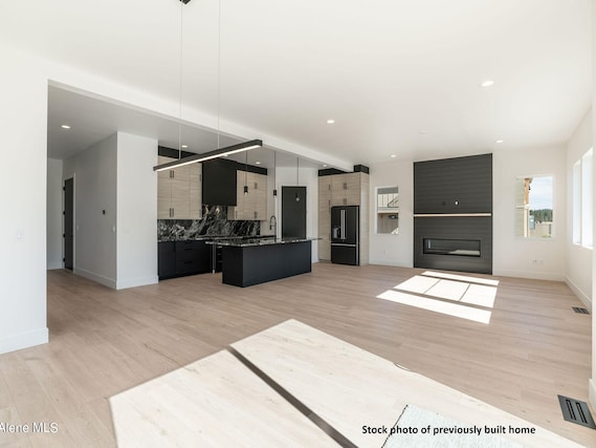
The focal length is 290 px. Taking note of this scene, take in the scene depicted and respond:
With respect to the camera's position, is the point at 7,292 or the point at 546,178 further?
the point at 546,178

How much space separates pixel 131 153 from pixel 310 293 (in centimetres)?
425

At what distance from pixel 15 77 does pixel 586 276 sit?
26.5 feet

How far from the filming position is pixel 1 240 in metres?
2.71

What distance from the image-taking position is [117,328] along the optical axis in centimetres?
332

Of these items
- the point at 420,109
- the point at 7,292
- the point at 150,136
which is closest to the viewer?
the point at 7,292

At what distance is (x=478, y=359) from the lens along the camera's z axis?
9.15ft

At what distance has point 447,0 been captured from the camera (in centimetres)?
231

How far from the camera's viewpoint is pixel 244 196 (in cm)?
815

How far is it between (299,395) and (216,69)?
3.36 m

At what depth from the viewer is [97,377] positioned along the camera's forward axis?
230cm

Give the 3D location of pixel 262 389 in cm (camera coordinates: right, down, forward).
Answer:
(-28, 125, 219)

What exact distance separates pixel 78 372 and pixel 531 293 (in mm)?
6787

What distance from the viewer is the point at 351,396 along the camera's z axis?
213 centimetres

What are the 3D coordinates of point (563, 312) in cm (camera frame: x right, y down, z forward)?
(378, 126, 436)

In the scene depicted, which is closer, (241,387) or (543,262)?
(241,387)

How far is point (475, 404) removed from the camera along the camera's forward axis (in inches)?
82.2

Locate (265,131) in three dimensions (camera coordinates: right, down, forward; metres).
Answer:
(-0.64, -1.76, 5.51)

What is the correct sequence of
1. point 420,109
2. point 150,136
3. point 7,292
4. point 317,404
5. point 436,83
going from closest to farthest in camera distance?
point 317,404 → point 7,292 → point 436,83 → point 420,109 → point 150,136

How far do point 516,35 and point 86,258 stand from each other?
791 cm

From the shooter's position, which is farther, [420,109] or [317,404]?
[420,109]

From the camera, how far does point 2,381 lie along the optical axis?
2.21m

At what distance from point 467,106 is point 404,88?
1.31 metres
